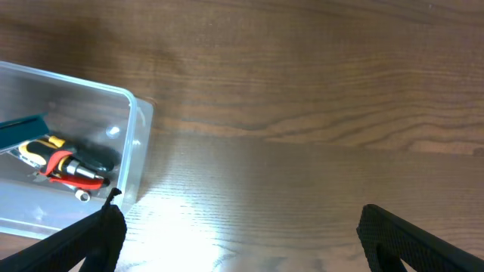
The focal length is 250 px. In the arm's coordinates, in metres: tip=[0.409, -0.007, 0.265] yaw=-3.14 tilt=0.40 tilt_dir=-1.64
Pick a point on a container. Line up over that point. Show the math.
Container: pixel (98, 116)
Where the gripper would land: (235, 153)
Offset right in the image ≈ -0.205 m
Offset up in the image ≈ 0.054 m
Image right, in the arm's axes = (cos(yaw), sin(yaw)) = (cos(-3.14), sin(-3.14)) = (-1.000, -0.002)
Image up, in the arm's axes = (-sin(yaw), cos(yaw)) = (0.002, -1.000)
Move = offset right × image right + offset up × image up = -0.205 × (-1.000, -0.002) + 0.054 × (0.002, -1.000) = (0.205, -0.054) m
New position = tip + move = (0.409, -0.007) + (0.205, -0.054) = (0.614, -0.061) m
Distance to move = √(0.205² + (-0.054)²) = 0.212 m
Lined up already (within 0.02 m)? 0.212 ≥ 0.02, so no
